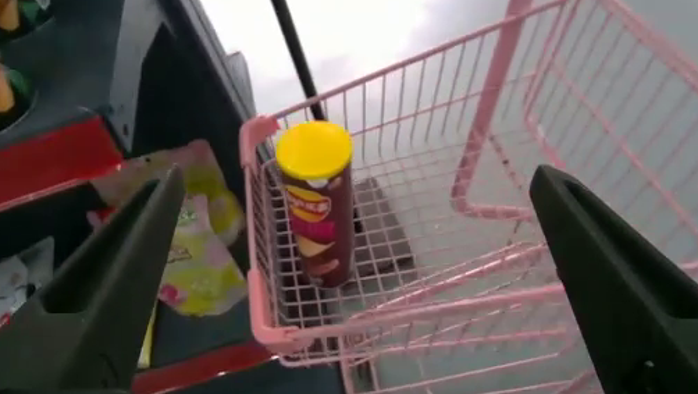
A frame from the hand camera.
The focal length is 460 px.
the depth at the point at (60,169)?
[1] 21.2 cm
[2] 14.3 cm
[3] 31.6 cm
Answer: [3] 31.6 cm
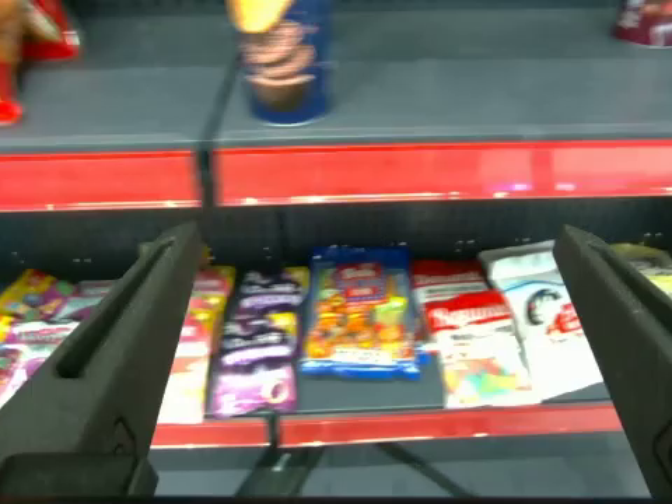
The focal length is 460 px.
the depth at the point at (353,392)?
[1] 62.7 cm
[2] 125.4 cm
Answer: [1] 62.7 cm
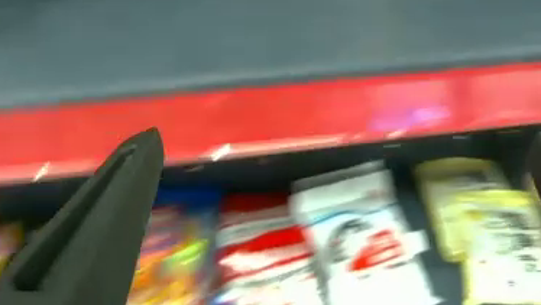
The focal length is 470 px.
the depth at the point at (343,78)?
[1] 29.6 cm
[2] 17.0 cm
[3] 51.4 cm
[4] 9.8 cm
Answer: [1] 29.6 cm
